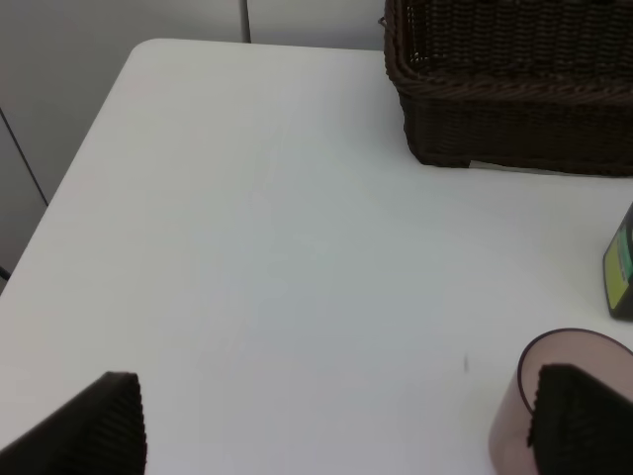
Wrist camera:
(1) To put the translucent purple-brown cup located at (x=596, y=353) at the dark basket located at (x=510, y=83), which way in the frame must it move? Answer with up or down.
Solution: Up
(2) For avoiding the dark basket located at (x=510, y=83), which lateral direction is correct for the gripper?
Solution: Left
(3) which direction should the gripper slide sideways so it gets farther from the translucent purple-brown cup located at (x=596, y=353)?
Solution: Left
